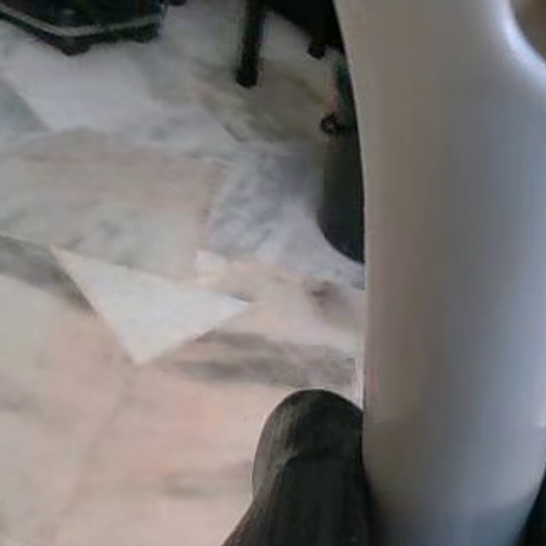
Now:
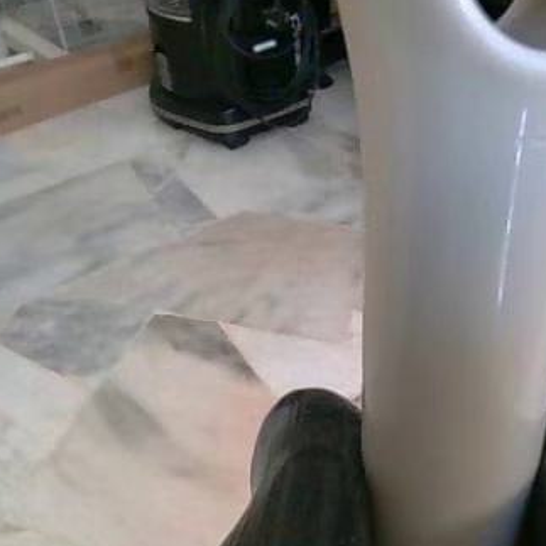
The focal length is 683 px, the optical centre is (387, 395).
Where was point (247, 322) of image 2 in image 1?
[82, 249]
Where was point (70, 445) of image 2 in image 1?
out of view
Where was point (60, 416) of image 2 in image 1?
out of view
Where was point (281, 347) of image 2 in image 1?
[121, 279]
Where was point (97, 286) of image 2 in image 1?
out of view
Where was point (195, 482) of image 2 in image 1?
[19, 415]
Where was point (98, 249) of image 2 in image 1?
out of view
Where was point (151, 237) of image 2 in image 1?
out of view
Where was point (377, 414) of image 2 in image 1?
on the gripper
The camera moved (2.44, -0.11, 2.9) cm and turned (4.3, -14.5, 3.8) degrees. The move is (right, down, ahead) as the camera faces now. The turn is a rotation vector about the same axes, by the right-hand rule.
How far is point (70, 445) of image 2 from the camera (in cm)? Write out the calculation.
Match in image 1: out of view, so can't triangulate
Depth by eye ≈ 91.4 cm
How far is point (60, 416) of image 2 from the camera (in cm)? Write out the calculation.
Match in image 1: out of view, so can't triangulate
Depth by eye ≈ 94.3 cm
